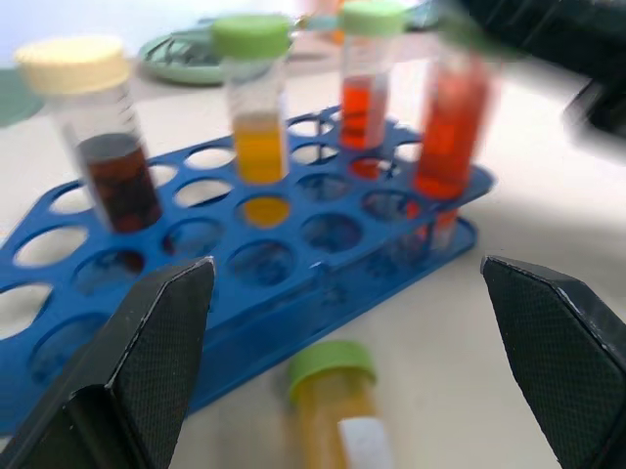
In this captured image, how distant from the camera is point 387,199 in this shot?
0.201m

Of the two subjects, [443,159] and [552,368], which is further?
[443,159]

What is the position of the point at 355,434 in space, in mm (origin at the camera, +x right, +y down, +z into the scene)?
(14, 64, 123)

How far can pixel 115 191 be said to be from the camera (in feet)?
0.530

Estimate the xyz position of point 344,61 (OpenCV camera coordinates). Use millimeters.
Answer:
(18, -96, 210)

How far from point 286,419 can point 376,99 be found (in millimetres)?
171

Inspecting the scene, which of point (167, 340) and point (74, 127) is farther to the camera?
point (74, 127)

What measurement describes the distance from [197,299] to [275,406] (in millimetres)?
86

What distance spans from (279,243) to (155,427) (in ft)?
0.356

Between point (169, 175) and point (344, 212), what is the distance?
11.1cm

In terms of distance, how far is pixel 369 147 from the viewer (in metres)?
0.235

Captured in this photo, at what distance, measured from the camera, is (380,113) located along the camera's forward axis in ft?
0.740

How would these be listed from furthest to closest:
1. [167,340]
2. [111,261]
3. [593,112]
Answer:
[111,261] → [593,112] → [167,340]

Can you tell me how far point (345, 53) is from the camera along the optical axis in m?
0.206

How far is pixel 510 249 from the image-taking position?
0.720 feet

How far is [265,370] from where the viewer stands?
16.6 centimetres

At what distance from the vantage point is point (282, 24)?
0.165 metres

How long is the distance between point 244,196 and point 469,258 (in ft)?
0.424

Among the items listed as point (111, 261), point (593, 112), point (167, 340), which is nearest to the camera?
point (167, 340)

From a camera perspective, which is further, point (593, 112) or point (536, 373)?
point (593, 112)

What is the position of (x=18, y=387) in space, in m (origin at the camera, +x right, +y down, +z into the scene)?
(-0.091, 0.047, 0.118)

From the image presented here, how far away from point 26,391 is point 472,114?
0.196 metres

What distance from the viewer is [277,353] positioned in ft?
0.557
